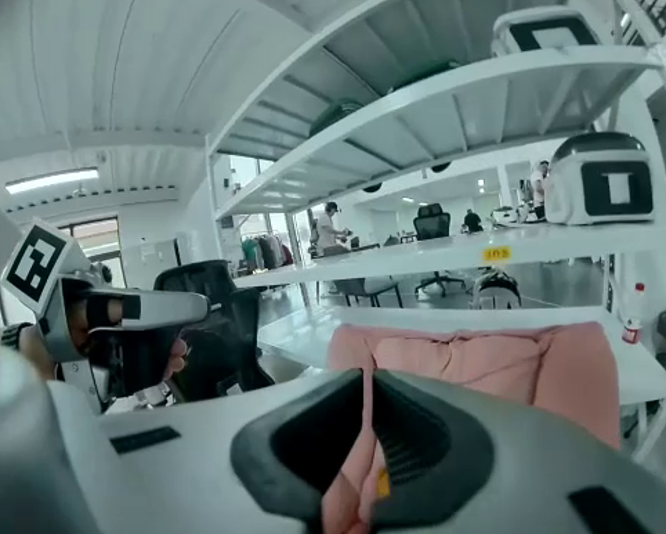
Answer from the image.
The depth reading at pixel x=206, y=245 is 159.0 inches.
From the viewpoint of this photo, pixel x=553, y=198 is 15.1 inches away.
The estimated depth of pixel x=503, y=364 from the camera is 11.6 inches.
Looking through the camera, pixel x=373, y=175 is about 42.5 inches away.
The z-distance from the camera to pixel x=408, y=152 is 31.4 inches.
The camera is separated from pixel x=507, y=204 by 148.9 inches.
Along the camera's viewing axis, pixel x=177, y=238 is 141.7 inches out.
